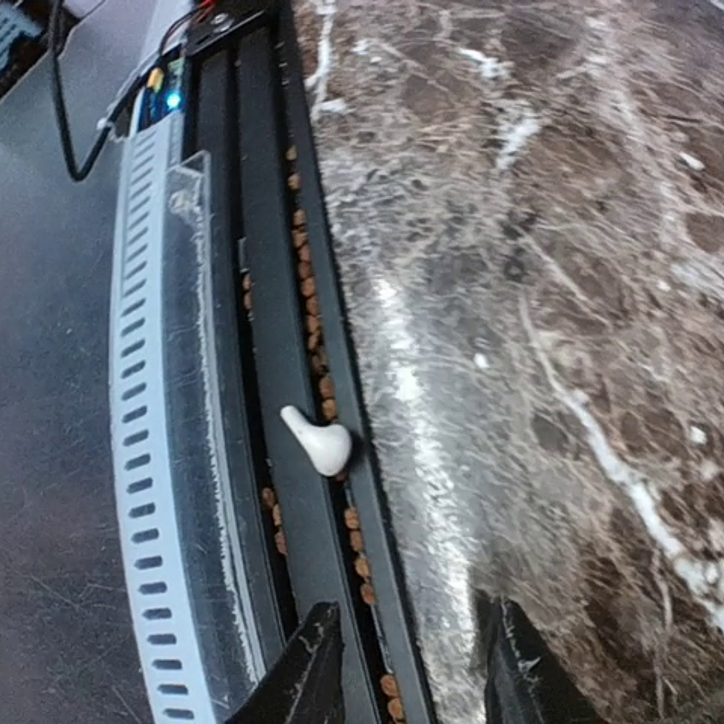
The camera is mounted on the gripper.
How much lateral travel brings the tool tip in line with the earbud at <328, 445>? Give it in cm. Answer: Left 2.8 cm
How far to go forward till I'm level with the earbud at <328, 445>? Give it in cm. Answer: 7.3 cm
